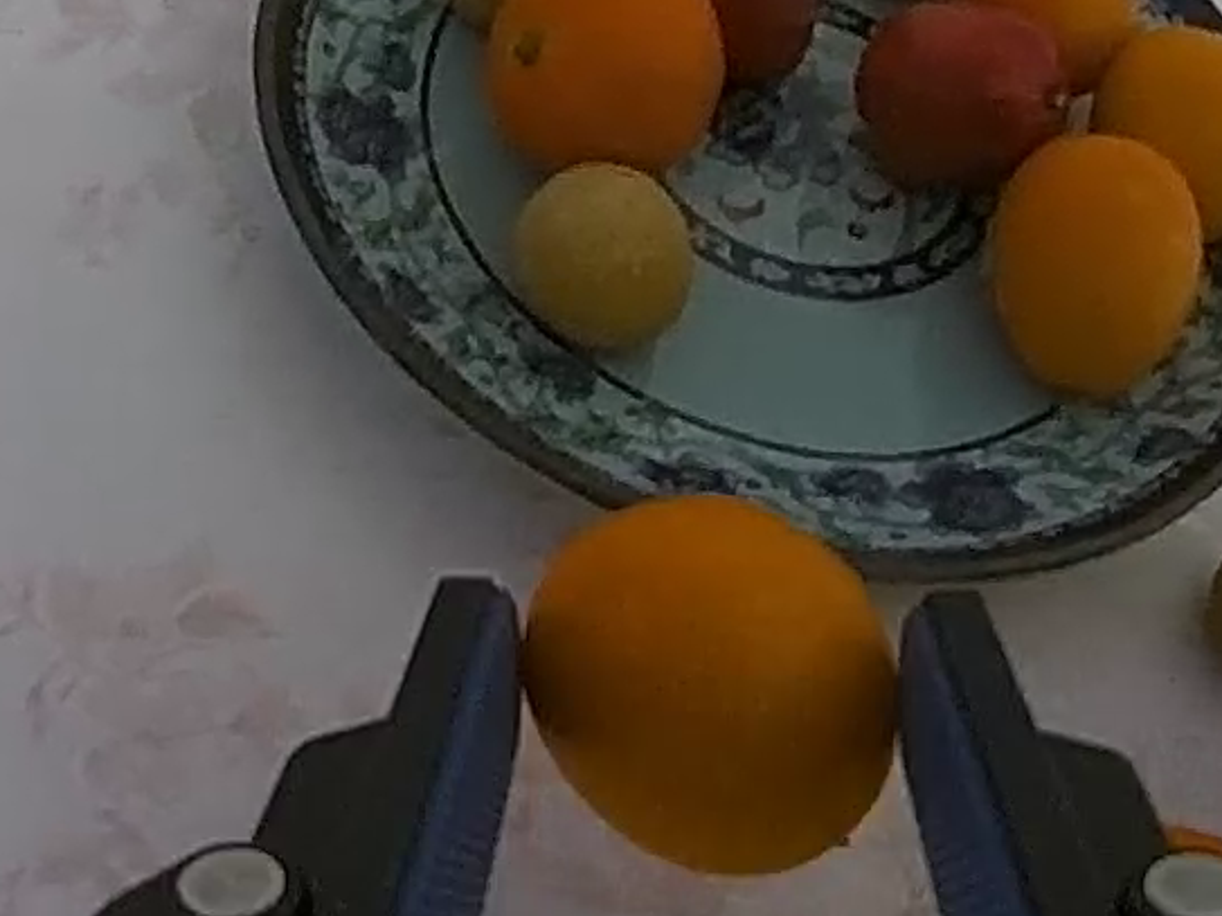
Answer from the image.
Which way along the image's horizontal axis does the small yellow fruit seen at (x=597, y=239) need to go to meet the blue patterned plate seen at (x=836, y=370)? Reply with left or right. Answer: right
If the gripper fingers can only open to 5.9cm, is the orange seen at (x=710, y=665) too wide to fit between them? Answer: nope
If someone slid the blue patterned plate seen at (x=836, y=370) over to the orange seen at (x=710, y=665), would it travel up or down in the frame? Answer: down
